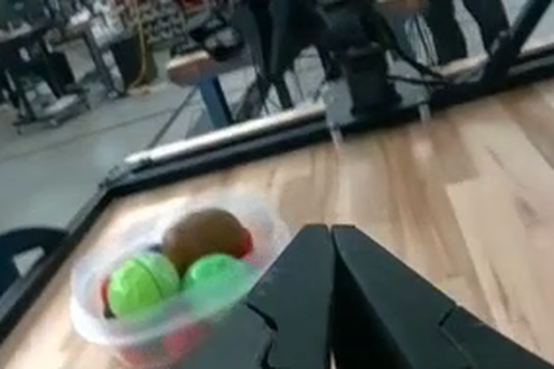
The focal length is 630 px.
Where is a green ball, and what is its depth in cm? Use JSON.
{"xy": [143, 284], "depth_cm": 44.1}
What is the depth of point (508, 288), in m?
0.406
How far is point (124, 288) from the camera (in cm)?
44.1
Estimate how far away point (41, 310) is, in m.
0.596
